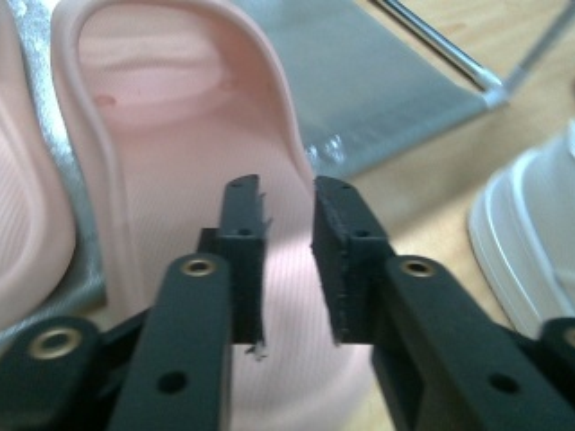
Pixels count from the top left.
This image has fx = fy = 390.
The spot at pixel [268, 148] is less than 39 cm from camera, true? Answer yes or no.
Yes
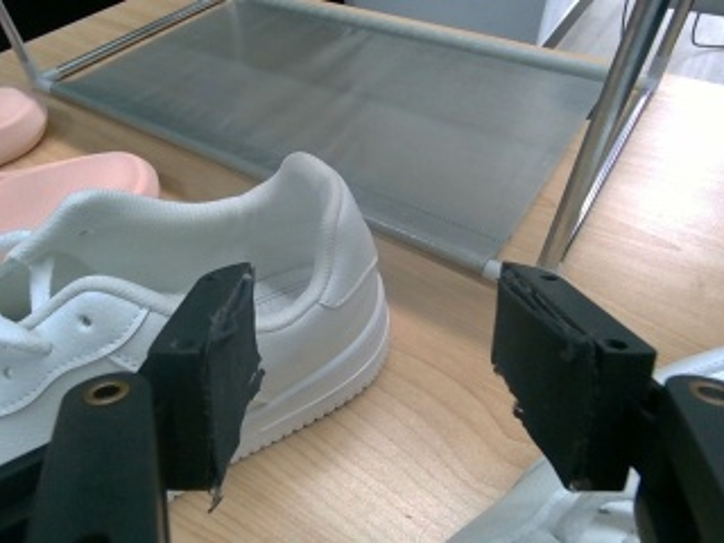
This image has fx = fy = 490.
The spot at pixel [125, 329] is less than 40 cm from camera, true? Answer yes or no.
Yes
